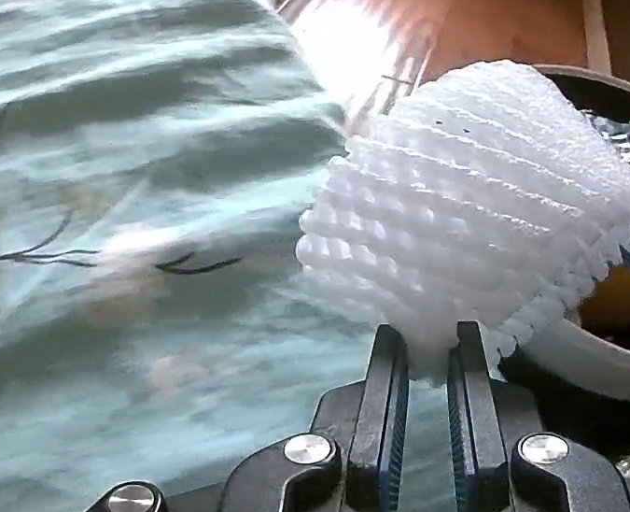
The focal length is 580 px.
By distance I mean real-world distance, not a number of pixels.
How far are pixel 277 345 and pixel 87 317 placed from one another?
5.9cm

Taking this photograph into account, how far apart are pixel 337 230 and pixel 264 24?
0.582 ft

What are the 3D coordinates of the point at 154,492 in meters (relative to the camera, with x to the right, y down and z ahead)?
(-0.024, 0.033, 0.075)

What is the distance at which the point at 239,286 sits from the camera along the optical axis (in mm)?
177

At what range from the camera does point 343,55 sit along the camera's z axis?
107.6 cm

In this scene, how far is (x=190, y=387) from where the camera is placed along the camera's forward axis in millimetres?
158

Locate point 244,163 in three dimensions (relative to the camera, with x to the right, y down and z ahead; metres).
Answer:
(-0.026, -0.033, 0.208)

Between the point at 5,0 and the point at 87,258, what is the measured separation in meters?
0.194

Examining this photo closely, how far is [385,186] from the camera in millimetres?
114

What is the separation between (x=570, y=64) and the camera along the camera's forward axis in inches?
45.27

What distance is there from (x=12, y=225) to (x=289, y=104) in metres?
0.118

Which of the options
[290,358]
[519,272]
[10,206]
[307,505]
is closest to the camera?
[307,505]

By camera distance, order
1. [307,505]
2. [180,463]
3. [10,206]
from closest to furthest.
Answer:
[307,505], [180,463], [10,206]

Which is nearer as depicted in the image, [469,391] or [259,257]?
[469,391]

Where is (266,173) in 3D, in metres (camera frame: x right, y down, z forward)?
(-0.018, -0.029, 0.208)

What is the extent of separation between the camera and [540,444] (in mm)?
77

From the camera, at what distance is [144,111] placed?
220mm

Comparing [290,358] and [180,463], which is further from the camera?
[290,358]

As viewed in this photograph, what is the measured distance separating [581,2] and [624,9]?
54.4 centimetres

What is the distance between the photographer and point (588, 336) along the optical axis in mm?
189

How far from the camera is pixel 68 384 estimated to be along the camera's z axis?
6.07 inches

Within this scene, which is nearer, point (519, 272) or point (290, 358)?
point (519, 272)

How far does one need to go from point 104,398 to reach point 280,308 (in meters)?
0.060
